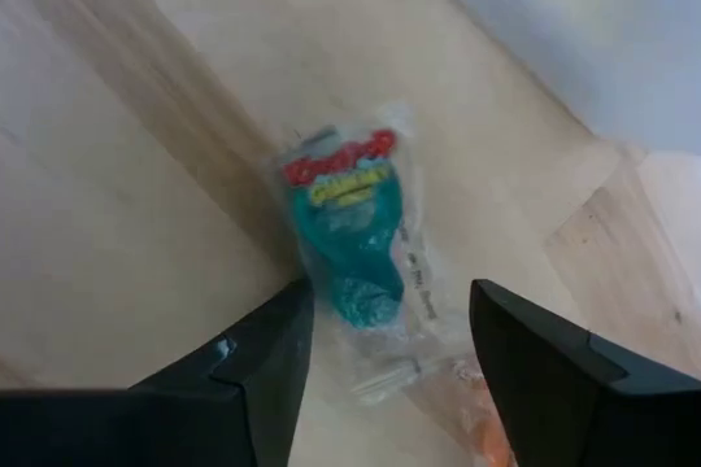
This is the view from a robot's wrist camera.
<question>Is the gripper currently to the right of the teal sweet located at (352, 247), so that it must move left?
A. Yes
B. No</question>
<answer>A.</answer>
